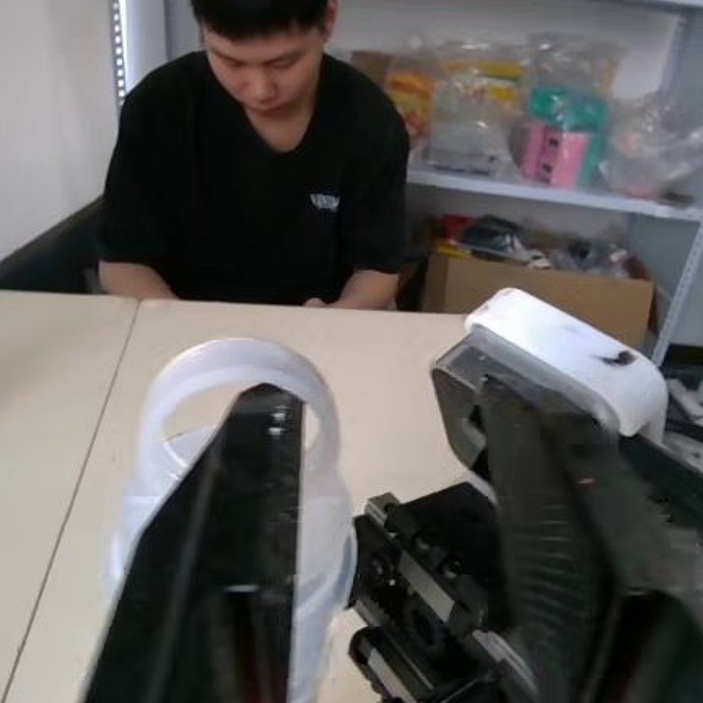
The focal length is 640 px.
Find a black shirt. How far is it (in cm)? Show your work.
Pixel: (261, 168)
Opposite edges: (108, 172), (402, 183)
Span in the image = √((402 - 108)² + (183 - 172)²) = 294 px
Real span ≈ 44.7 cm
Depth = focal length × real span / span in the image = 640 × 44.7 / 294 = 97.3 cm
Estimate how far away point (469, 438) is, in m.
0.16
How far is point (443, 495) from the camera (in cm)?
17.0
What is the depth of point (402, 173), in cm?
101.5
